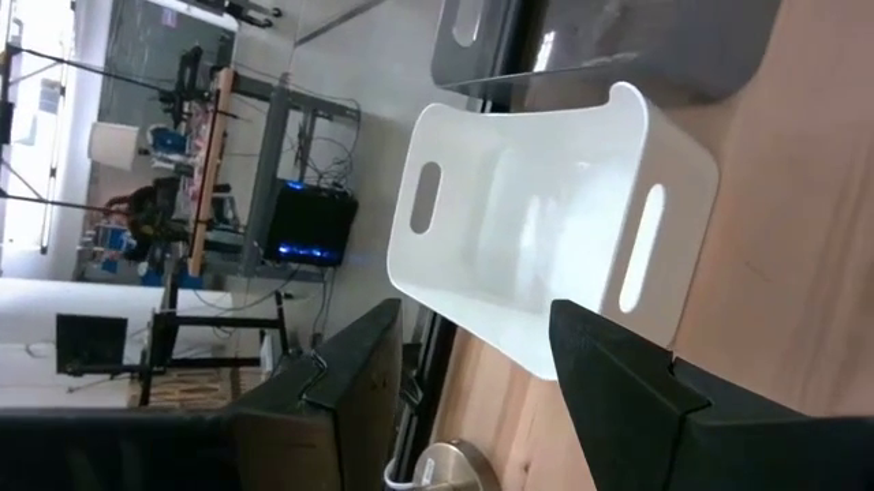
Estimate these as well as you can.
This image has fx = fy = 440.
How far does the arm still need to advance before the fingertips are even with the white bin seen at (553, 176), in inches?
8.7
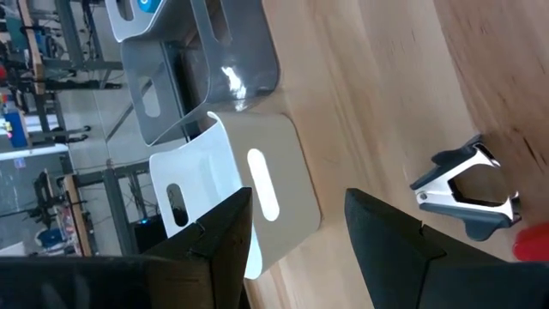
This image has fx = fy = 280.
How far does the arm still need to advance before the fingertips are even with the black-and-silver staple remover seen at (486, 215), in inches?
1.1
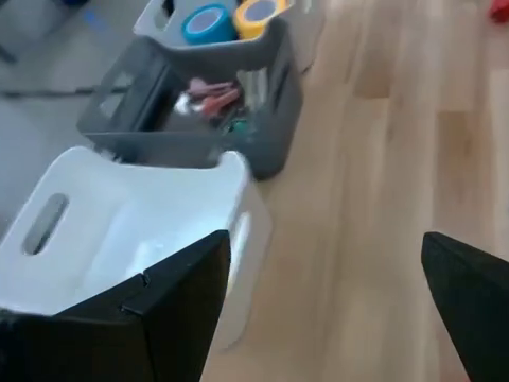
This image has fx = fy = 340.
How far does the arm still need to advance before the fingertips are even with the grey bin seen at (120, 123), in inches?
10.7
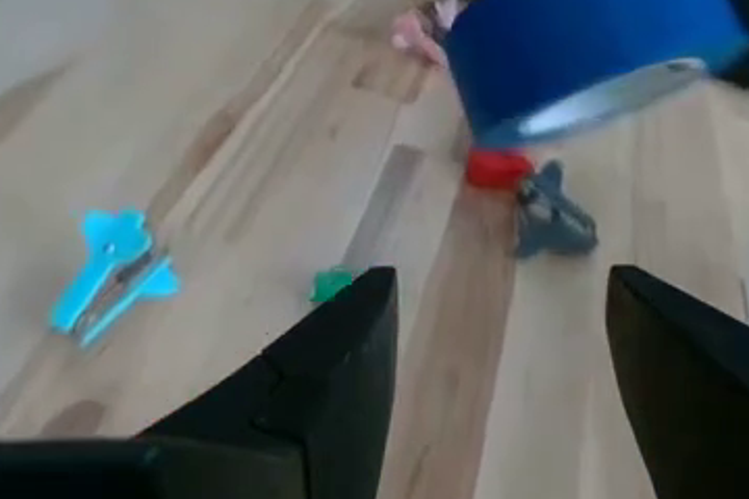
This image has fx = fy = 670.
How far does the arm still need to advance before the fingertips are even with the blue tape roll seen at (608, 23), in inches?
1.0
